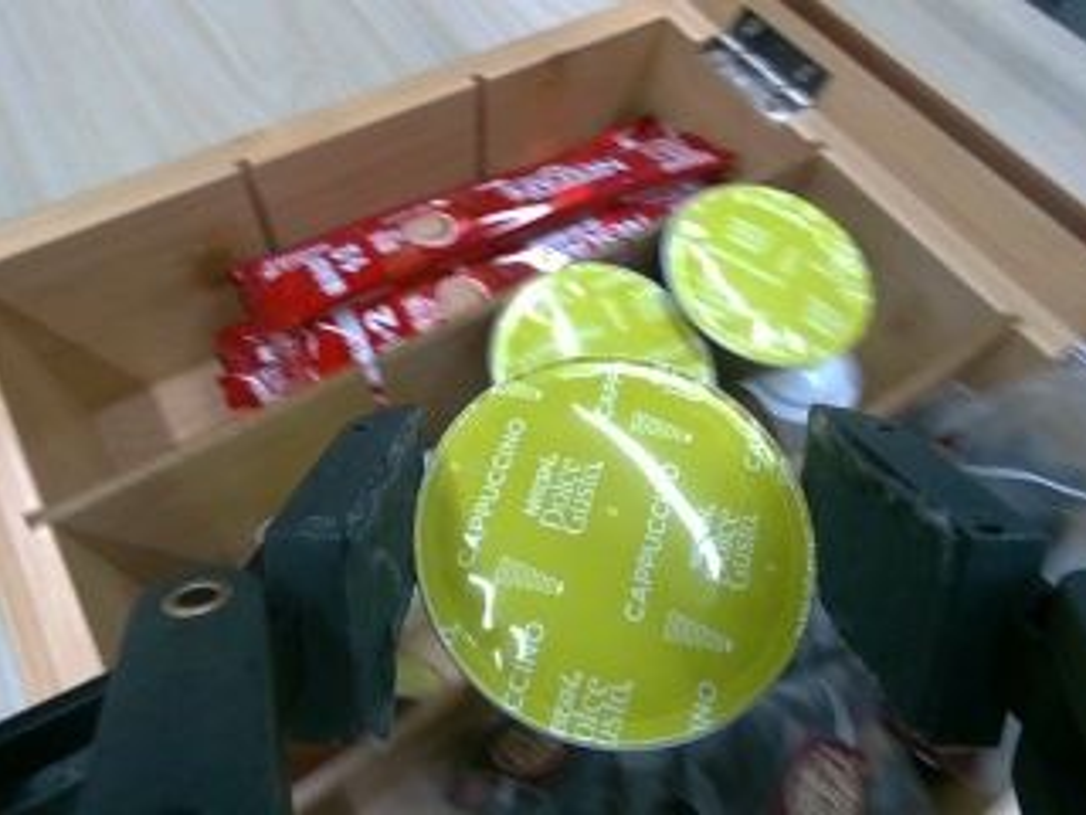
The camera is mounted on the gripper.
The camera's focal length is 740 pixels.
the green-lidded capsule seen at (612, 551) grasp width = 4.5 cm.
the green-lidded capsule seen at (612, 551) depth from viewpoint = 8.2 cm.
